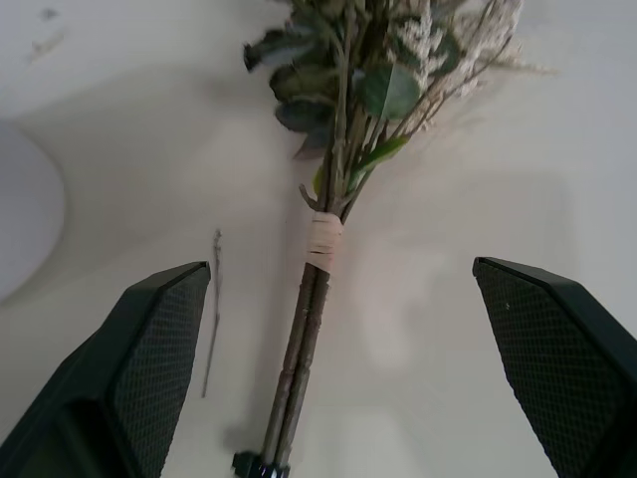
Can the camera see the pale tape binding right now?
Yes.
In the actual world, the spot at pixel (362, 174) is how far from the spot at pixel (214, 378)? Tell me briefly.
Close to 10.8 centimeters.
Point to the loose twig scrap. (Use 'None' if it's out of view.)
(216, 312)
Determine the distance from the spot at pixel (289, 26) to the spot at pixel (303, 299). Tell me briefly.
approx 11.7 centimeters
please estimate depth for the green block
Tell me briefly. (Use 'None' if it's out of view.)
None
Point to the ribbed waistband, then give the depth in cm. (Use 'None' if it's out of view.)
None
